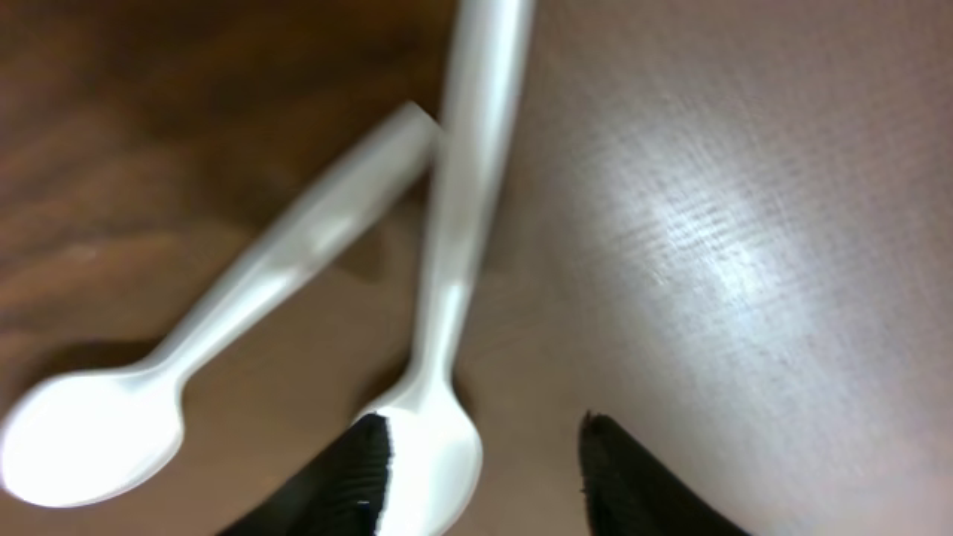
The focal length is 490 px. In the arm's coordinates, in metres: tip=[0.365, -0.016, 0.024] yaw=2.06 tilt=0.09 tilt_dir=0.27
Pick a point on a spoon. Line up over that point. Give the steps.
Spoon: pixel (94, 431)
Going straight down, the gripper lands at: (479, 327)
Error right in the image ≈ -0.112 m
Error up in the image ≈ -0.036 m
Image right, in the arm's axes = (cos(yaw), sin(yaw)) = (cos(2.06), sin(2.06)) = (-0.470, 0.883)
Image up, in the arm's axes = (-sin(yaw), cos(yaw)) = (-0.883, -0.470)
Move = error right × image right + error up × image up = -0.112 × (-0.470, 0.883) + (-0.036) × (-0.883, -0.470) = (0.084, -0.082) m
Target = tip + move = (0.365, -0.016) + (0.084, -0.082) = (0.449, -0.098) m
Length of the move = √(0.084² + (-0.082)²) = 0.117 m
Lined up to begin with (within 0.02 m)? 0.117 ≥ 0.02, so no
